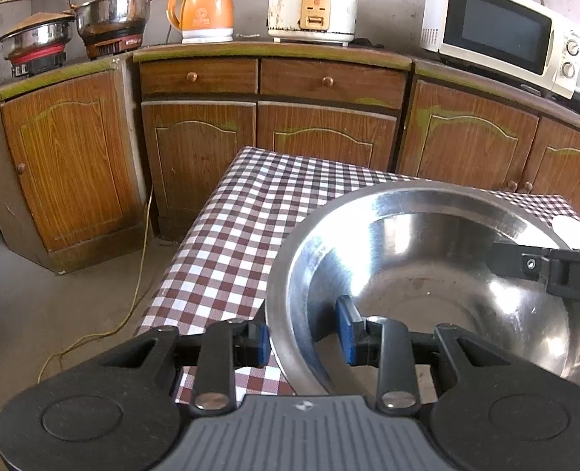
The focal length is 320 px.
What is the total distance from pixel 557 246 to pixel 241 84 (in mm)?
795

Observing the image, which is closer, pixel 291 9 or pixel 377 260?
pixel 377 260

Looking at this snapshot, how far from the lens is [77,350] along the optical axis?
735 millimetres

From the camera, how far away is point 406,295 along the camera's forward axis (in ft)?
0.585

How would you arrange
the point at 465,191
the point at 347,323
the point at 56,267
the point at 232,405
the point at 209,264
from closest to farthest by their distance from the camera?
1. the point at 232,405
2. the point at 347,323
3. the point at 465,191
4. the point at 209,264
5. the point at 56,267

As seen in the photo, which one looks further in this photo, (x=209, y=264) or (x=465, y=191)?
(x=209, y=264)

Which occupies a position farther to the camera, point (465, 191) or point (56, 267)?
point (56, 267)

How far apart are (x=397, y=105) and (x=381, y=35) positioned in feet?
1.656

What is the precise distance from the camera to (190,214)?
1.042 metres

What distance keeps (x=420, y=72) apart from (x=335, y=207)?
66.9 cm

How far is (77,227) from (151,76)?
0.546 meters

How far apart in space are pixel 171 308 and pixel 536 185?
97.2 centimetres

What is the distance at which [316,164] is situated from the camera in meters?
0.697

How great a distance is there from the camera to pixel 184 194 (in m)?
0.998

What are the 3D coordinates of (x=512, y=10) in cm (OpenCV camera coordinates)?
(57.9, -60.1, 51.7)

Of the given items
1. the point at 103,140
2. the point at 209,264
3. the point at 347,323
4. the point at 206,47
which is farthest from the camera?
the point at 103,140

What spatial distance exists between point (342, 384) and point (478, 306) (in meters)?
0.099

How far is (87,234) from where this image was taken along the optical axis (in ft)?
3.063

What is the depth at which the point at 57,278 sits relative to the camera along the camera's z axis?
3.071ft

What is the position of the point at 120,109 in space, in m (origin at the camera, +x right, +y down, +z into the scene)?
(-0.509, -0.370, 0.791)

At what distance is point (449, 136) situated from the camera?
71.6 cm

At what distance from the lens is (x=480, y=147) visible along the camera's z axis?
2.332 feet

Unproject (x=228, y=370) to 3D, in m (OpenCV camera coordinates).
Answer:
(-0.016, 0.034, 0.074)
